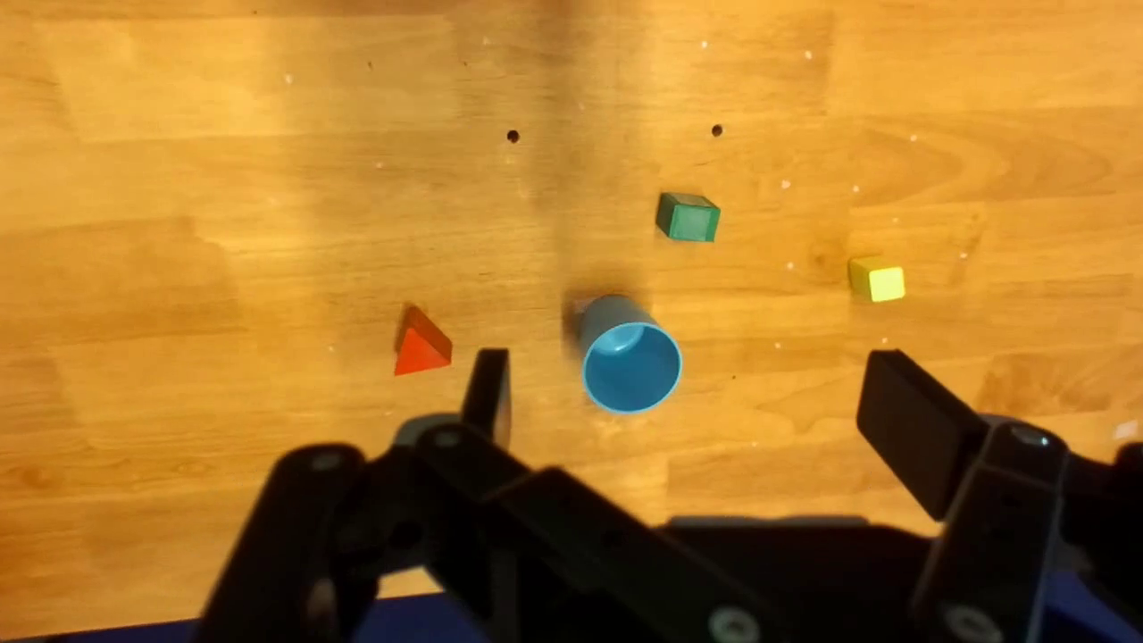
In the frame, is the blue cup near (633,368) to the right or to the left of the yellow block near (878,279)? left
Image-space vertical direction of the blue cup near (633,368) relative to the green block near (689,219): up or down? down
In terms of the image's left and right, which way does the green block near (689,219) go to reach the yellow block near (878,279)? right
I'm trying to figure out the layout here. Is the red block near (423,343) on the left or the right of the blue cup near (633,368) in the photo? left
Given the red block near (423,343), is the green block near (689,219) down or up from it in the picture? up
